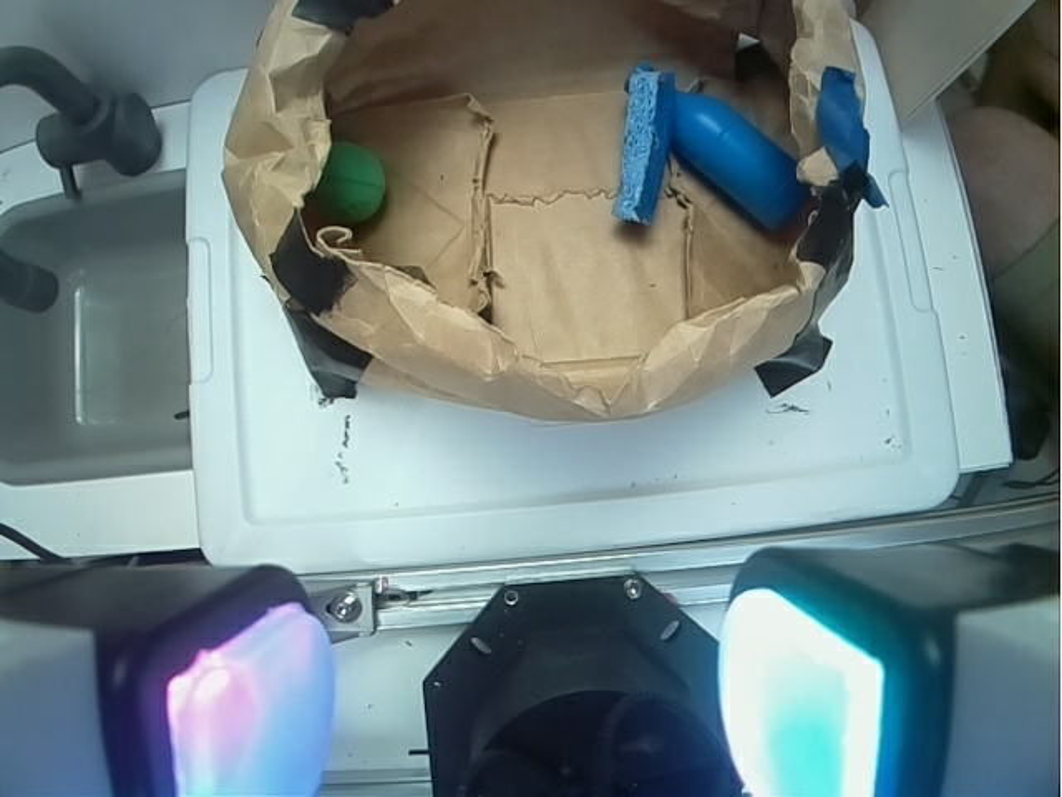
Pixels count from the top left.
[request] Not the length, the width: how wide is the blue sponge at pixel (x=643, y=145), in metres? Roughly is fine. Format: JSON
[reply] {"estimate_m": 0.02}
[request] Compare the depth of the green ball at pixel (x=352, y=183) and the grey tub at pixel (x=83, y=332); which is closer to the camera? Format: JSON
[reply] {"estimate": "green ball"}
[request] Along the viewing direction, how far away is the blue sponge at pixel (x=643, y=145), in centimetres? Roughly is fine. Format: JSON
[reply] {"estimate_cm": 26}
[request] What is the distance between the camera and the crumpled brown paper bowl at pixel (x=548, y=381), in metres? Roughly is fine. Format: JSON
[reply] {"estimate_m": 0.16}
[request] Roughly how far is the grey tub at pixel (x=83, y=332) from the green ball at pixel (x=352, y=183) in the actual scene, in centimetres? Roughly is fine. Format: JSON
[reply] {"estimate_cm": 24}
